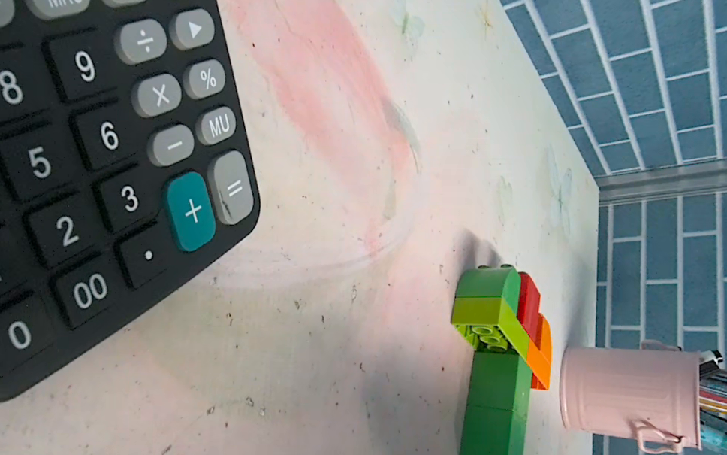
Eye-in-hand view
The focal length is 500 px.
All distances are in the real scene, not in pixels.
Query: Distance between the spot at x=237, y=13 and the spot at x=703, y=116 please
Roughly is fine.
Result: I get 684 millimetres.
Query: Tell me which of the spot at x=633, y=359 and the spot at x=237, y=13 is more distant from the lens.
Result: The farther one is the spot at x=633, y=359.
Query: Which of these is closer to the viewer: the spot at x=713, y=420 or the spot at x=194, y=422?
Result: The spot at x=194, y=422 is closer.
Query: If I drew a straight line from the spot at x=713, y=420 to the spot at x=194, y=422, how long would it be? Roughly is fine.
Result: Roughly 602 millimetres.
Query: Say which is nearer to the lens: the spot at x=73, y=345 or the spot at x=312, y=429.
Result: It looks like the spot at x=73, y=345 is nearer.
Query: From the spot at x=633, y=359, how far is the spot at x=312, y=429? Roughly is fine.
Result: roughly 477 millimetres
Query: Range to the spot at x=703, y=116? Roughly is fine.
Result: The spot at x=703, y=116 sits about 726 millimetres away.
